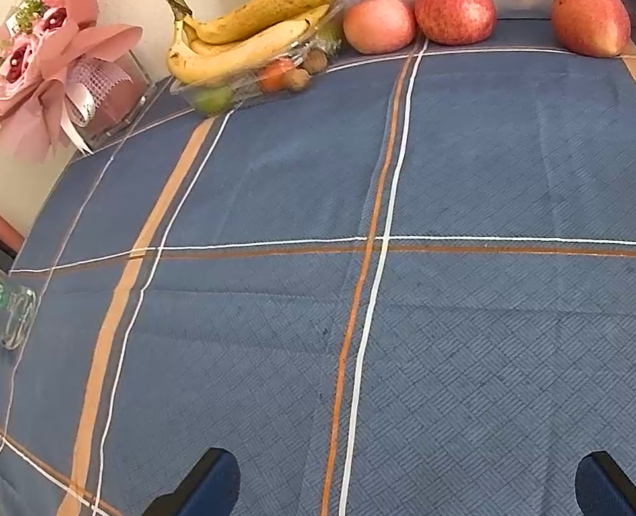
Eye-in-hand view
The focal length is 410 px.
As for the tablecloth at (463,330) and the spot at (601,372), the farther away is the tablecloth at (463,330).
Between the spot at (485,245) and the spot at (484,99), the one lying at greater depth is the spot at (484,99).
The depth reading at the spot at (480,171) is 24.6 centimeters.
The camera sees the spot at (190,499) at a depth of 7.6 centimeters.
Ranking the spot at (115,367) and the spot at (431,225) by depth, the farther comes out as the spot at (115,367).
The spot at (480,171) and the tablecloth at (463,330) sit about 11.3 centimeters from each other.
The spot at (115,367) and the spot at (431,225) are 25.9 centimeters apart.
